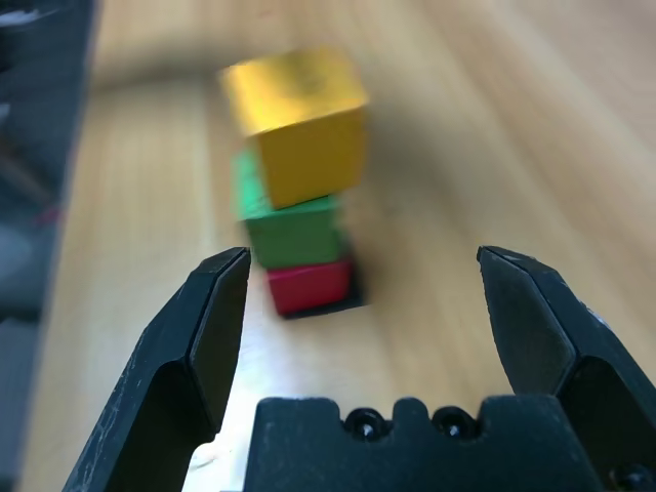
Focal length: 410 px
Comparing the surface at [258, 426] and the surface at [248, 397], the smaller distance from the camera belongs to the surface at [258, 426].
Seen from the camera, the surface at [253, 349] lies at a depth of 0.20 metres.
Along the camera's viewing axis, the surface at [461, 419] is 0.06 metres out.
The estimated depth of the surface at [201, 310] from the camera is 0.09 metres.
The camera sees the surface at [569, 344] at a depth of 0.08 metres.
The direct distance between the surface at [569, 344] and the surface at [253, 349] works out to 0.15 metres.
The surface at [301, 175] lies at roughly 0.14 metres from the camera.
